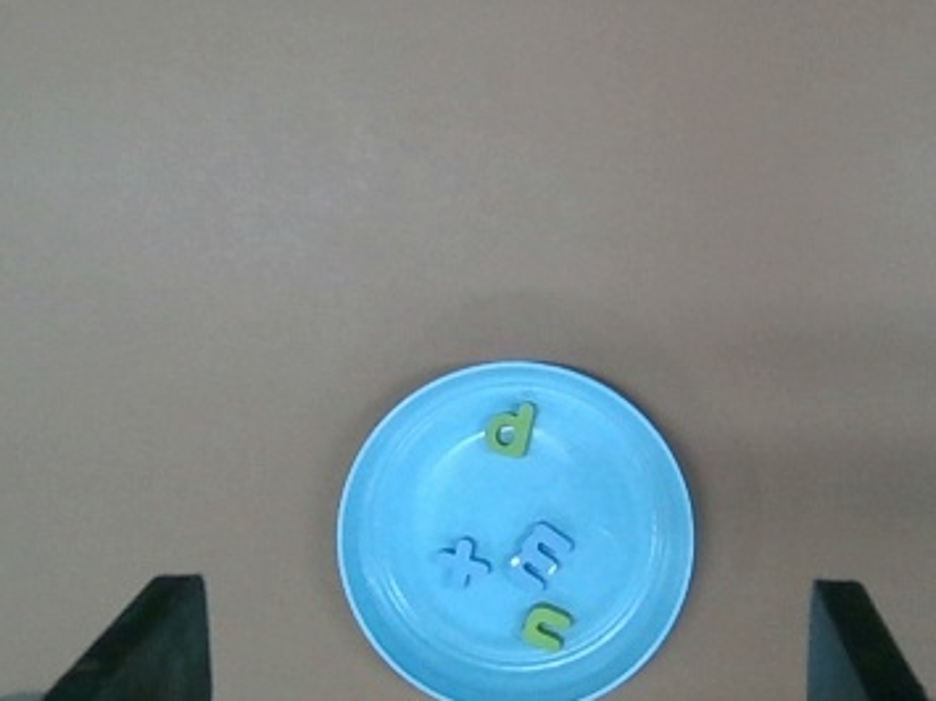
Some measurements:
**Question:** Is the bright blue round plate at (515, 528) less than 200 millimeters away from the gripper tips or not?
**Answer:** nope

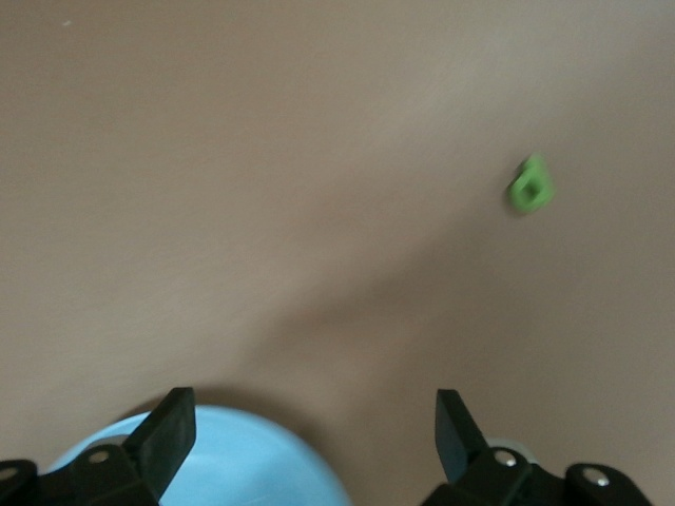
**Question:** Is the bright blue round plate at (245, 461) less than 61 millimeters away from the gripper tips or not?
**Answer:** nope

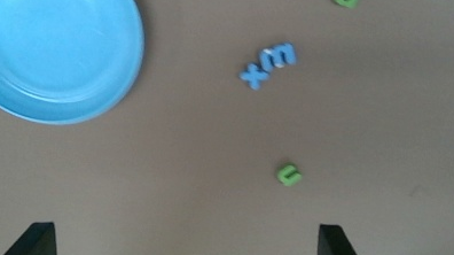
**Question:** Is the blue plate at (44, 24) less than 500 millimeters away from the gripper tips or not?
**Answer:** yep

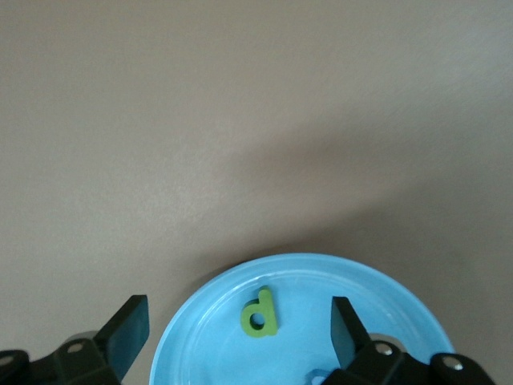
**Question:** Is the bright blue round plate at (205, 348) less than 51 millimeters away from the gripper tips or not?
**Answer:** nope

